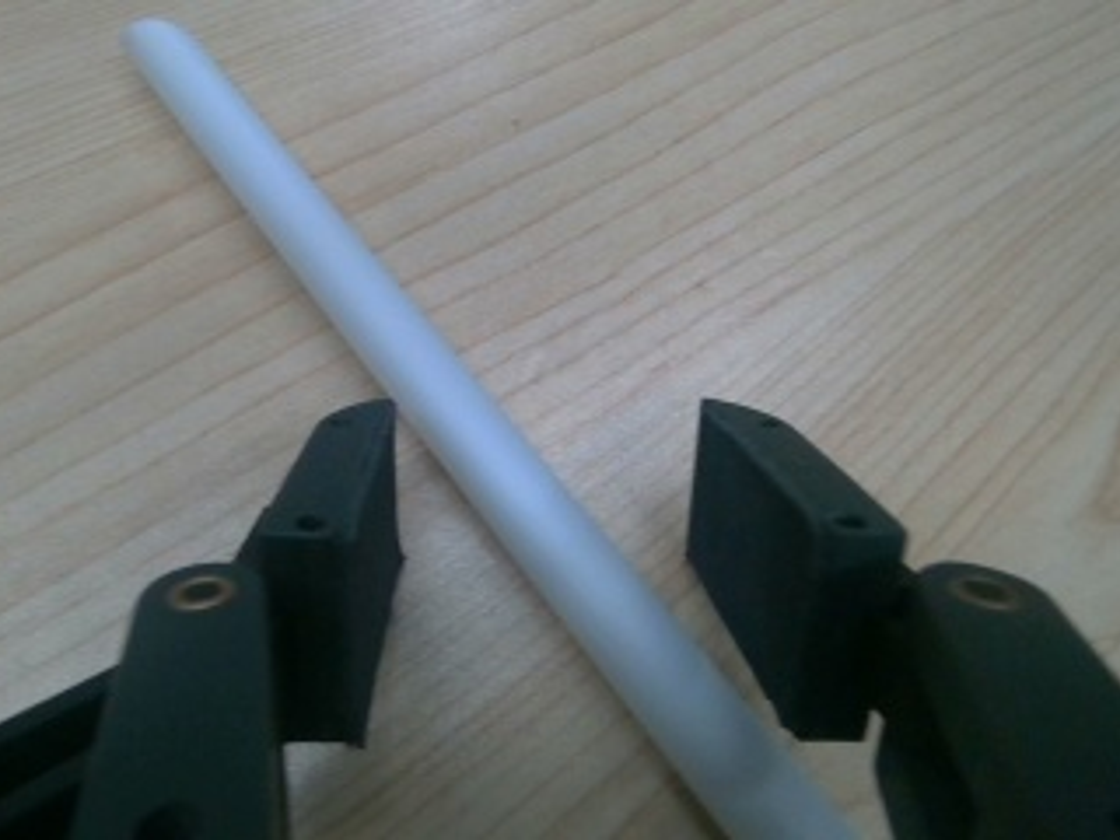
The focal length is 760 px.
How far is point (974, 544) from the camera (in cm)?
11.7
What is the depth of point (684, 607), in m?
0.10
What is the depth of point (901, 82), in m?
0.15
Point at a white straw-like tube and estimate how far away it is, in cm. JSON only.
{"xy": [764, 803], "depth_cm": 8.1}
